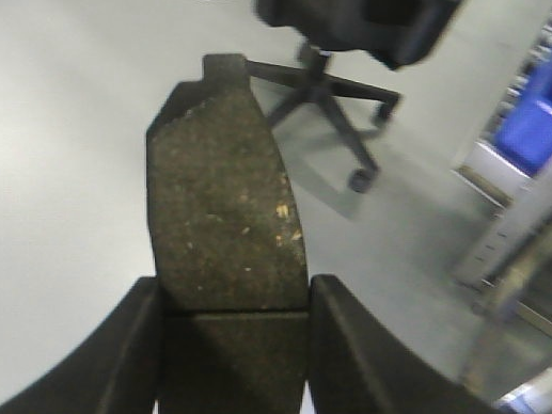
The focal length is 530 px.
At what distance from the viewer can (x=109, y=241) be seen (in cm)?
122.6

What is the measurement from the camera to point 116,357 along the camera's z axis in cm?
8.5

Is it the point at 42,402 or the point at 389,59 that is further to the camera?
the point at 389,59

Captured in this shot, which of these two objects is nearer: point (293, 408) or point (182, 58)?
point (293, 408)

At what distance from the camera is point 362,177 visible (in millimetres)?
1502

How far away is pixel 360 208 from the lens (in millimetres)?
1498

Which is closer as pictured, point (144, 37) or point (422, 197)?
point (422, 197)

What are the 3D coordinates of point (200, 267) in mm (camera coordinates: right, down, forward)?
(-17, 14, 118)

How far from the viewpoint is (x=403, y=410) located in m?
0.073

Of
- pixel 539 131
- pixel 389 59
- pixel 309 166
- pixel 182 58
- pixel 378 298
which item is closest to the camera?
pixel 539 131

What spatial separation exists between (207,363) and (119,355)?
37 millimetres

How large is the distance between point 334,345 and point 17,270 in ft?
3.880

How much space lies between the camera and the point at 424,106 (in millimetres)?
1862

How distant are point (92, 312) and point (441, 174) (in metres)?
1.102

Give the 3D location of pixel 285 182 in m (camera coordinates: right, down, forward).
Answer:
(0.002, -0.006, 0.126)

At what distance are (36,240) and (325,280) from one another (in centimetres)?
120.2

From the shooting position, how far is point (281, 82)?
1580 mm

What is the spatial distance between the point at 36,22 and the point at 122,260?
0.943 metres

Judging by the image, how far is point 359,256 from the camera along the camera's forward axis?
1.397m

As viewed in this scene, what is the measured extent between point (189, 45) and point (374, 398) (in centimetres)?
180.1

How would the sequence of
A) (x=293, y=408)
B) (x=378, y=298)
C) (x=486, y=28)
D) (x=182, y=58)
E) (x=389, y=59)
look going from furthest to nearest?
(x=486, y=28) > (x=182, y=58) > (x=378, y=298) > (x=389, y=59) > (x=293, y=408)

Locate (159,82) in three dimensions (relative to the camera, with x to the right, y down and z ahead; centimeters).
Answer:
(-36.3, -38.9, 160.4)

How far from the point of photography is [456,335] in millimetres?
1328
